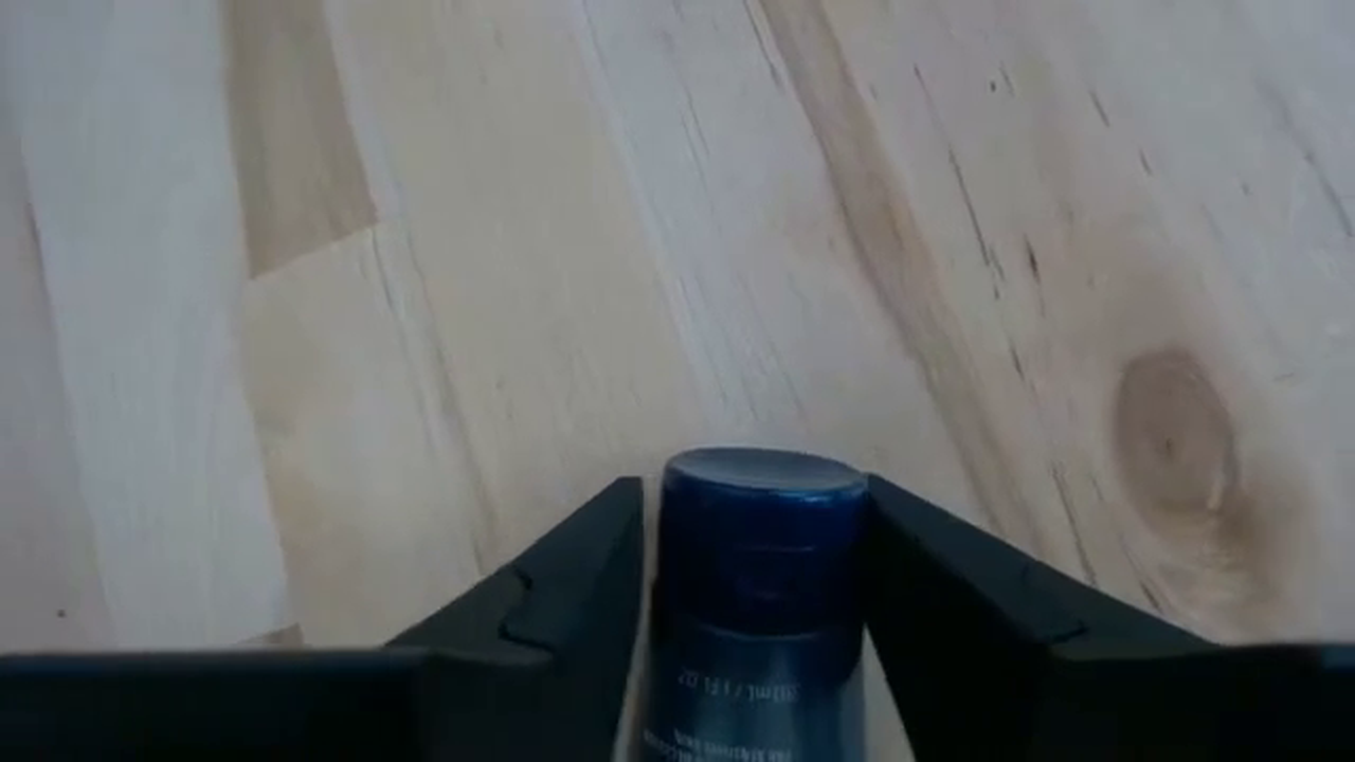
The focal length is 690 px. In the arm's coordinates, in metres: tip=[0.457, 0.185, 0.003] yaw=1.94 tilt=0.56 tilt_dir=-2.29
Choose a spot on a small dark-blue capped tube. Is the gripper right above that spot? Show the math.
Small dark-blue capped tube: at (756, 572)
Spot straight below the gripper: (758, 497)
Gap right in the picture ~ 0.003 m
Gap up in the picture ~ -0.008 m
Picture right, in the arm's axes = (cos(yaw), sin(yaw)) = (cos(1.94), sin(1.94)) = (-0.361, 0.933)
Picture up, in the arm's axes = (-sin(yaw), cos(yaw)) = (-0.933, -0.361)
Move = gap right * picture right + gap up * picture up = 0.003 * (-0.361, 0.933) + (-0.008) * (-0.933, -0.361) = (0.006, 0.006) m
New position = tip + move = (0.457, 0.185) + (0.006, 0.006) = (0.463, 0.191) m
Length of the move = sqrt(0.006**2 + 0.006**2) = 0.008 m
Lined up (within 0.02 m)? 0.008 < 0.02, so yes
